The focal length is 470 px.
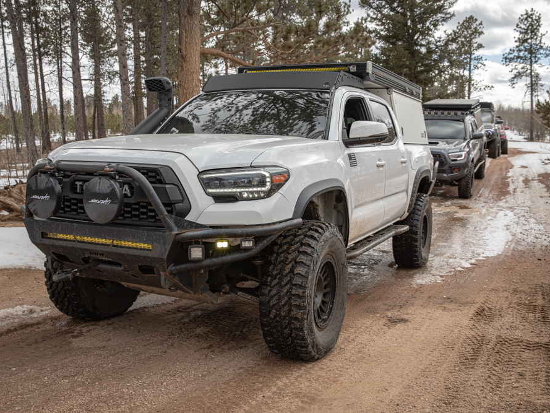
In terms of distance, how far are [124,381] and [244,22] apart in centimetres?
939

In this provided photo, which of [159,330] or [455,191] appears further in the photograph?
[455,191]

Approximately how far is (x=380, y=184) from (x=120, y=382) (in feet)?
10.3

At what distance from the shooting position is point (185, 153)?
307cm

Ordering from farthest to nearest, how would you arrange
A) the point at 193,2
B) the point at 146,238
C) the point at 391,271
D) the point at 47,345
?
the point at 193,2 → the point at 391,271 → the point at 47,345 → the point at 146,238

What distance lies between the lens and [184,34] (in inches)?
346

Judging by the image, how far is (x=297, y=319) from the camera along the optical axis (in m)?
3.25

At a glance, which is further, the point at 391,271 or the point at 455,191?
the point at 455,191

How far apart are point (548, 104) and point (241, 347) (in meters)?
45.3

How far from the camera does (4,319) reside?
175 inches

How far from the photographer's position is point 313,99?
451 centimetres

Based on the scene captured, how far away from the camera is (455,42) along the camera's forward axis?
2558 cm

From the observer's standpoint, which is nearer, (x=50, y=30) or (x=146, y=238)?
(x=146, y=238)

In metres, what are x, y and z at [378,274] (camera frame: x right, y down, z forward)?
(1.37, 0.90, 6.23)

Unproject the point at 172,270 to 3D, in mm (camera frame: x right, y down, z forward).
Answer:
(-645, 407, 2972)

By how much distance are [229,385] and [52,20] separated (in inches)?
1262

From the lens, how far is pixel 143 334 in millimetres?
4078

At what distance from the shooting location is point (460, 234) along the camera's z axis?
28.2 ft

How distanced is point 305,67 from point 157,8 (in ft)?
75.4

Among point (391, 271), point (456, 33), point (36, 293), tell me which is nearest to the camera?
point (36, 293)

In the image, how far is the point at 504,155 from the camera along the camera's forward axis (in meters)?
23.6

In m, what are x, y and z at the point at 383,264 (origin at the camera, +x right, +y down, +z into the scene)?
(1.55, 0.83, 6.76)

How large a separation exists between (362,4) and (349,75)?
2420 cm
